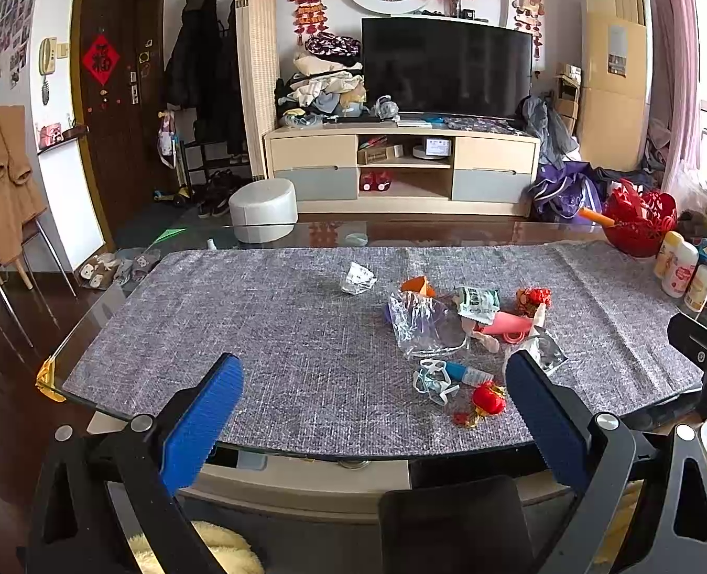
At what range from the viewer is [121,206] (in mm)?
1728

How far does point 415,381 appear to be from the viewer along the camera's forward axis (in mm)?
337

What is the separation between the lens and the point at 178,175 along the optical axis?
6.465 feet

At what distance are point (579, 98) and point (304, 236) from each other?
77.57 inches

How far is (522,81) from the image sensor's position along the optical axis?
152.6cm

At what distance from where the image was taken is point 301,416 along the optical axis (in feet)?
1.03

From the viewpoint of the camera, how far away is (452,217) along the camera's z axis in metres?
1.68

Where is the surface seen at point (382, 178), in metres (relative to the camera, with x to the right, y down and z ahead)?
(0.158, -0.609, 1.738)

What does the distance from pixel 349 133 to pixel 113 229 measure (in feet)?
5.27

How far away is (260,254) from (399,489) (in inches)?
18.52

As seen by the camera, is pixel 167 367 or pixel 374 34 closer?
pixel 167 367

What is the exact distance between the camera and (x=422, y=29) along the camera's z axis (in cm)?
143.2

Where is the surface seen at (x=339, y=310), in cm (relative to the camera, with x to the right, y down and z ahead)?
(-2.0, 3.3, 45.7)

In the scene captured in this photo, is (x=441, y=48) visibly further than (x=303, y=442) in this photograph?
Yes

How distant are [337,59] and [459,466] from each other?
194.9 centimetres

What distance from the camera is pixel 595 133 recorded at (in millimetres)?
1394

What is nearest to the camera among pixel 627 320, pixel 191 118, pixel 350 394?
pixel 350 394

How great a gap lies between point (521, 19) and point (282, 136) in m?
1.77

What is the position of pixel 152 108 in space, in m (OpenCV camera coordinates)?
(-1.519, -1.262, 1.767)

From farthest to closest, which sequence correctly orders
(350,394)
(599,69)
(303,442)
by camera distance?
1. (599,69)
2. (350,394)
3. (303,442)

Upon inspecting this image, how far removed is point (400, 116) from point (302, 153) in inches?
24.25

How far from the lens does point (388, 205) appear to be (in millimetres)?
1705

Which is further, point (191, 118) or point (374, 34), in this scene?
point (191, 118)
